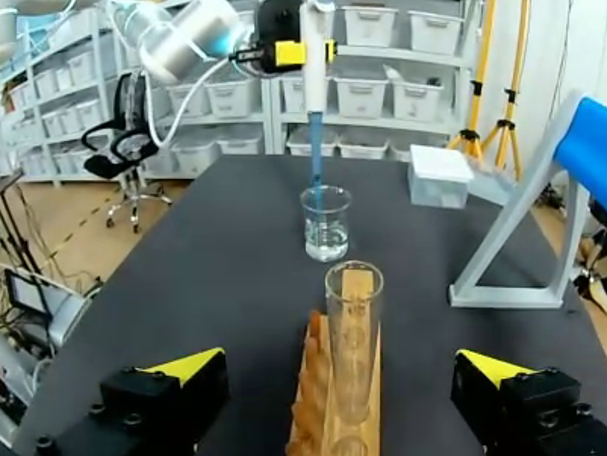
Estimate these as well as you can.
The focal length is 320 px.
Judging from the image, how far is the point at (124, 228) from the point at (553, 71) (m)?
3.235 m

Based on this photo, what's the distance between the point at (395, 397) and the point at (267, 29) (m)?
0.447 m

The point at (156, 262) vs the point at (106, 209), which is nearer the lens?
The point at (156, 262)

